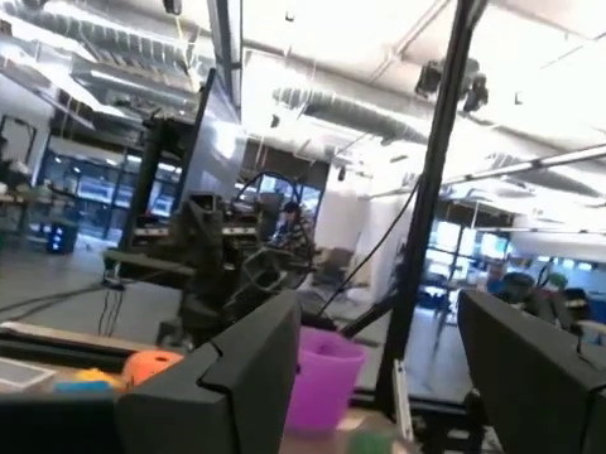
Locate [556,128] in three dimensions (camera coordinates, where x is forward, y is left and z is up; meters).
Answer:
(4.218, -2.761, 1.084)

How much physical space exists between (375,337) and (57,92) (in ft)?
19.154

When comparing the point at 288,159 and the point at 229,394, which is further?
the point at 288,159

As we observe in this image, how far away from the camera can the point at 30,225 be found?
5.241 meters

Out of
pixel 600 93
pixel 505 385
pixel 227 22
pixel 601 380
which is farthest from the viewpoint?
pixel 600 93

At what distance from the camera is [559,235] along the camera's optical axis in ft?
16.409

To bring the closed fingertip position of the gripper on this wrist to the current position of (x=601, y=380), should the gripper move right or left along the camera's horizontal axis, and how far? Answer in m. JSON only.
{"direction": "right", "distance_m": 0.024}

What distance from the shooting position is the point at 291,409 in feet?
1.984

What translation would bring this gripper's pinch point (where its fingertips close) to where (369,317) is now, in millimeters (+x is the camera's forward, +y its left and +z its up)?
(678, -110, -155)

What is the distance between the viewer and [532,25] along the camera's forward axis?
3036 millimetres

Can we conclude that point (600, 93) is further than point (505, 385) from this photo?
Yes

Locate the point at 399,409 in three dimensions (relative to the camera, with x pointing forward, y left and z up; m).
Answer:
(0.722, -0.175, -0.330)

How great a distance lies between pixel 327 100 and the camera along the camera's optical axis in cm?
459.1

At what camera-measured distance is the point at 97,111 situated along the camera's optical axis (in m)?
5.463

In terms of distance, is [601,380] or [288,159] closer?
[601,380]

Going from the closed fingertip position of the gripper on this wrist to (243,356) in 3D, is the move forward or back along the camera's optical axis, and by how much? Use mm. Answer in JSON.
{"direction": "back", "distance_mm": 38}

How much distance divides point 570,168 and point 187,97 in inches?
192.61

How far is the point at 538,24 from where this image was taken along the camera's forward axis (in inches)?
118.26

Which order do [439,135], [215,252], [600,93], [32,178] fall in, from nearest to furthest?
[215,252] → [439,135] → [600,93] → [32,178]

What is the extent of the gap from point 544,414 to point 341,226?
17.509ft

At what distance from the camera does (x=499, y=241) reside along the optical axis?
5200 mm

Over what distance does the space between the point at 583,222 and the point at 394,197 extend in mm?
2438

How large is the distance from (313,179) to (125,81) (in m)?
2.631

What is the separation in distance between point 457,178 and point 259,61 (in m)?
2.889

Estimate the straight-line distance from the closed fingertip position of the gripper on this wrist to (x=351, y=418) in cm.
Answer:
69.6

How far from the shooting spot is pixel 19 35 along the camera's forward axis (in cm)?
481.0

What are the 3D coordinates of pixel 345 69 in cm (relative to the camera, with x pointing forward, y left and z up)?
(417.6, -43.9, 161.0)
